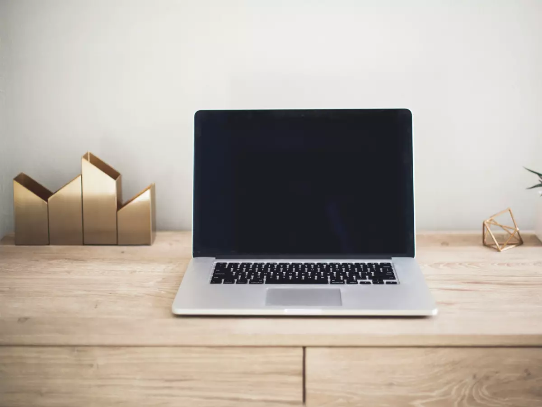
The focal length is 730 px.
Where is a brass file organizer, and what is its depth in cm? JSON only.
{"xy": [83, 210], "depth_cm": 123.9}
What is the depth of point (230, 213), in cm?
117.1
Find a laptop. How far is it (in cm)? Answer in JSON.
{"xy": [304, 215], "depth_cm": 116.8}
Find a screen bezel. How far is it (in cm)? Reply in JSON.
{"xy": [301, 111], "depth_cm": 116.3}
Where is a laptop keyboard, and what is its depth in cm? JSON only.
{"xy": [303, 273], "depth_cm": 109.9}
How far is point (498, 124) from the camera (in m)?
1.296
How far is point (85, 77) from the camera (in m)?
1.284
